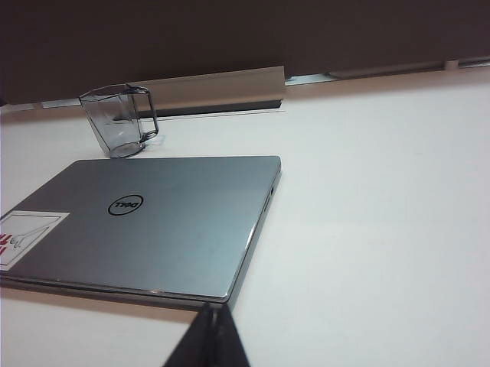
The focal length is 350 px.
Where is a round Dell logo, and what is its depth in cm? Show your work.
Pixel: (125, 205)
Endpoints: (108, 212), (142, 198)
Size in the image = √((142 − 108)² + (212 − 198)²) = 37 px
Actual size ≈ 4.0 cm
Distance = focal length × actual size / size in the image = 350 × 4.0 / 37 = 37.8 cm
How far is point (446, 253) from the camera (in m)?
0.29
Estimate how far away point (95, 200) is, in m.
0.42
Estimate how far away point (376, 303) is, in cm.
26.1
